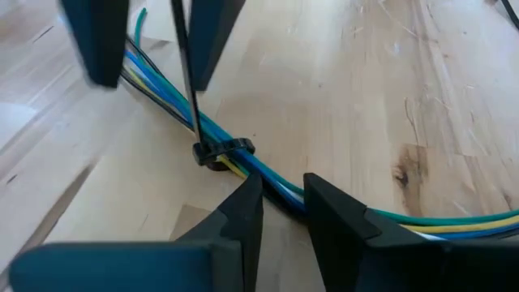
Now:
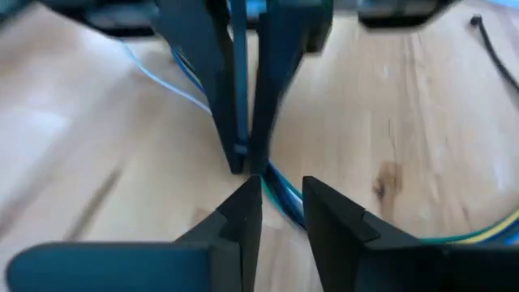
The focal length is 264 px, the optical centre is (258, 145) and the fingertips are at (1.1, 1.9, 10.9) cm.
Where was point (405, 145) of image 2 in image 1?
[427, 127]
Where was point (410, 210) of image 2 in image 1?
[441, 198]
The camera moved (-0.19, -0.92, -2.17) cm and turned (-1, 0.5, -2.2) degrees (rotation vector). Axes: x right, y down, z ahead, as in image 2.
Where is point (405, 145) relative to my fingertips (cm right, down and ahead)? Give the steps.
Match in image 1: (427, 127)
Lens distortion: small
Without the rotation = (427, 127) rotated by (1, -0.5, 2.2) degrees = (425, 129)
Disparity in x = 425 - 405 = 20 px
Pixels from centre = 425 - 258 = 167 px
Depth = (focal length * move right - pixels from centre * move ahead) / disparity = (264 * (-0.19) - 167 * (-2.17)) / 20 = (-50.16 - (-362.39)) / 20 = 312.23 / 20 = 15.6 cm
Right of the camera = (x - centre x) * depth / focal length = (405 - 258) * 15.6 / 264 = 8.7 cm
Down from the camera = (y - centre y) * depth / focal length = (145 - 145) * 15.6 / 264 = 0.0 cm
From the fingertips = (right, down, depth) - fingertips = (8.7, 0.0, 15.6) - (1.1, 1.9, 10.9) = (7.6, -1.9, 4.7) cm
Would closing now pinch that exact spot? no
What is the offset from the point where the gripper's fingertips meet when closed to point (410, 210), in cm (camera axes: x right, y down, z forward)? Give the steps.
Match in image 1: (441, 198)
Lens distortion: small
Without the rotation = (441, 198) rotated by (1, -0.5, 2.2) degrees = (435, 200)
Disparity in x = 435 - 410 = 25 px
Pixels from centre = 435 - 258 = 177 px
Depth = (focal length * move right - pixels from centre * move ahead) / disparity = (264 * (-0.19) - 177 * (-2.17)) / 25 = (-50.16 - (-384.09)) / 25 = 333.93 / 25 = 13.4 cm
Right of the camera = (x - centre x) * depth / focal length = (410 - 258) * 13.4 / 264 = 7.7 cm
Down from the camera = (y - centre y) * depth / focal length = (210 - 145) * 13.4 / 264 = 3.3 cm
From the fingertips = (right, down, depth) - fingertips = (7.7, 3.3, 13.4) - (1.1, 1.9, 10.9) = (6.6, 1.4, 2.5) cm
Would closing now pinch that exact spot? no
